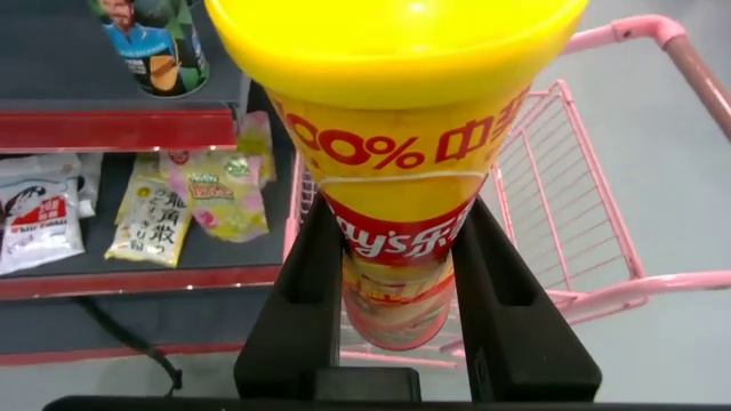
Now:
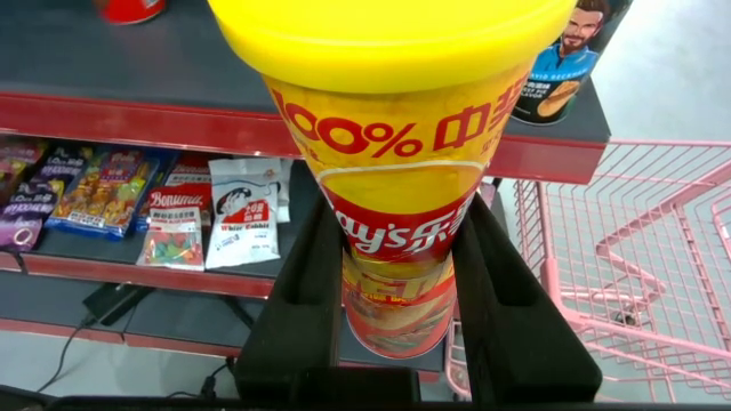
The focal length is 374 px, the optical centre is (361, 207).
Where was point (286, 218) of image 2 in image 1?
[90, 212]
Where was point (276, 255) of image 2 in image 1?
[80, 250]
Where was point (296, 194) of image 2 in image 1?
[106, 186]
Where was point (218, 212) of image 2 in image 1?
[7, 215]
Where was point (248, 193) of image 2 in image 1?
[42, 191]
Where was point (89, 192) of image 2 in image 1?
out of view
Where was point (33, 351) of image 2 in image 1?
out of view
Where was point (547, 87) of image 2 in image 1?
[140, 63]
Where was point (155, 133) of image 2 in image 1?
out of view
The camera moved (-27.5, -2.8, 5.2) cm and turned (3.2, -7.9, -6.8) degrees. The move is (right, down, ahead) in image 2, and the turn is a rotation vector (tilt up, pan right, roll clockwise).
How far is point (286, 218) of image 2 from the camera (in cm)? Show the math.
Match in image 1: (90, 212)
Lens distortion: small
Corrected for the turn = (90, 212) rotated by (-3.2, 7.9, 6.8) degrees = (162, 205)
Parallax in x = 162 − 286 = -124 px
Pixels from centre = 162 − 361 = -199 px
Depth = (focal length × move right − pixels from centre × move ahead) / parallax = (374 × (-27.5) − (-199) × 5.2) / (-124) = (-10285 − (-1034.8)) / (-124) = -9250.2 / (-124) = 74.6 cm
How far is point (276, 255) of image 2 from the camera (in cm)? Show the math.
Match in image 1: (80, 250)
Lens distortion: small
Corrected for the turn = (80, 250) rotated by (-3.2, 7.9, 6.8) degrees = (148, 239)
Parallax in x = 148 − 276 = -128 px
Pixels from centre = 148 − 361 = -213 px
Depth = (focal length × move right − pixels from centre × move ahead) / parallax = (374 × (-27.5) − (-213) × 5.2) / (-128) = (-10285 − (-1107.6)) / (-128) = -9177.4 / (-128) = 71.7 cm
